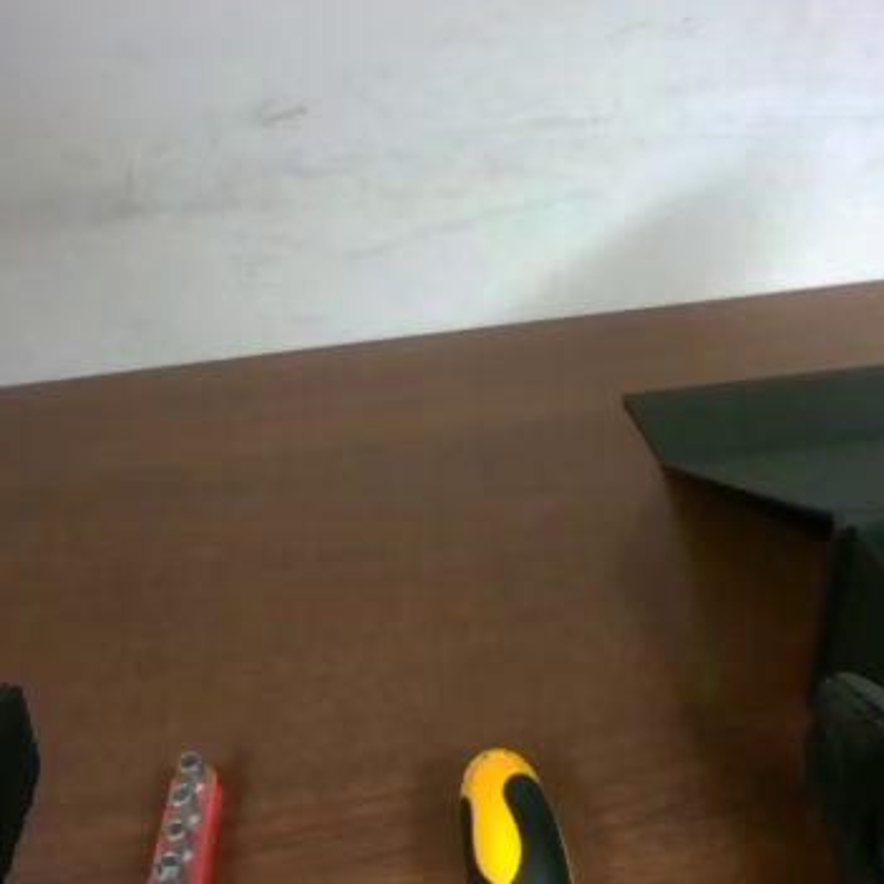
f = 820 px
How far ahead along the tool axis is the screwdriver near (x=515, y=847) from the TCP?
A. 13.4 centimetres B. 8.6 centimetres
B.
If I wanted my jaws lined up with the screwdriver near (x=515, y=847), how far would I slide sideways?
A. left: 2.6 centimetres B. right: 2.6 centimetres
B.
